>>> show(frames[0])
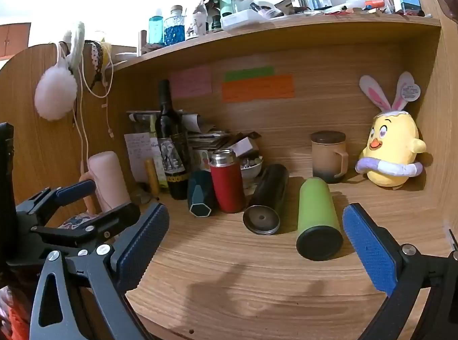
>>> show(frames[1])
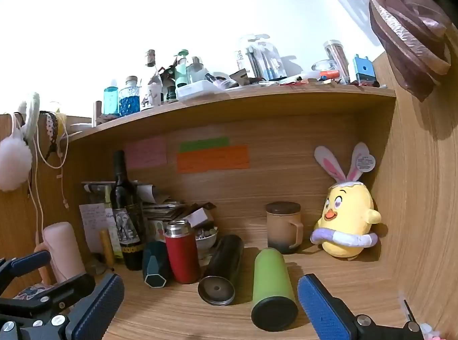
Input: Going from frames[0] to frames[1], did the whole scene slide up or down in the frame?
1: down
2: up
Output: 1
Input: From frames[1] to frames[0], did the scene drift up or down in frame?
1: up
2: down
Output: 1
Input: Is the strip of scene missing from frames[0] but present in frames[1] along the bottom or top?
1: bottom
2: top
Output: 2
